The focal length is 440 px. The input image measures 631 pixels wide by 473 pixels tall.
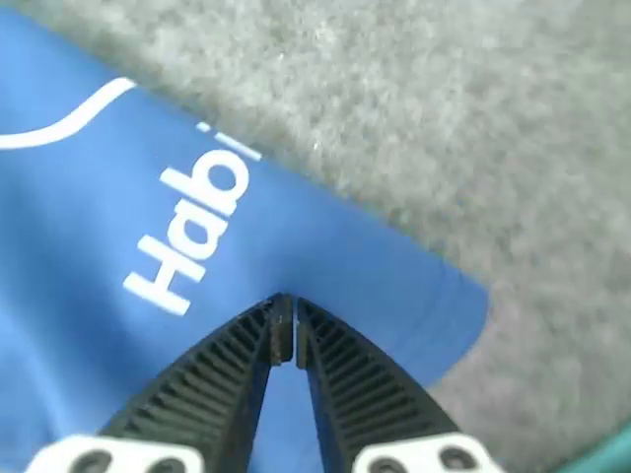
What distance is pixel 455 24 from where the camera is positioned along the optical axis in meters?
0.114

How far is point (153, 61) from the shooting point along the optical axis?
11.7 centimetres

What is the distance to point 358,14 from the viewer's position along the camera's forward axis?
11.3 centimetres

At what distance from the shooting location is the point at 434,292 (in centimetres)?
13.4

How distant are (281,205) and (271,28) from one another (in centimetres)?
4.6

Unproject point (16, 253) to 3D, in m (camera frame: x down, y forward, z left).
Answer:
(0.005, 0.126, 0.088)

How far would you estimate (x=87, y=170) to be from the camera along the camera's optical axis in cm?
12.1

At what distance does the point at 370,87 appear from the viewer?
0.392 ft

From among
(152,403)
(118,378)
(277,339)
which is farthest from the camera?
(118,378)

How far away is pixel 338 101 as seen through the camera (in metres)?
0.121

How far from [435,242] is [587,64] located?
0.062 m

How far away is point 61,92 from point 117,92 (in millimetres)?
13

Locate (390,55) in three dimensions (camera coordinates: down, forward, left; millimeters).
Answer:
(-47, 117, -17)

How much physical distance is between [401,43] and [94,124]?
0.271ft

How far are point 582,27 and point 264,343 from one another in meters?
0.115

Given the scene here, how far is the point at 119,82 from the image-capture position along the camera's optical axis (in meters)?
0.117

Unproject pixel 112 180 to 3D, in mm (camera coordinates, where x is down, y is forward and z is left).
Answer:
(-15, 122, 58)

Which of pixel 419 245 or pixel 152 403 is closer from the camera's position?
pixel 152 403

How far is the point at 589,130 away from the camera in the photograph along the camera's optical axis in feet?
0.406

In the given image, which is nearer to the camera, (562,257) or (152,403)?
(152,403)

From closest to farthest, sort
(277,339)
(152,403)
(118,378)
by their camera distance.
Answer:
1. (152,403)
2. (277,339)
3. (118,378)

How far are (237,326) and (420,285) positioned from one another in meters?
0.055
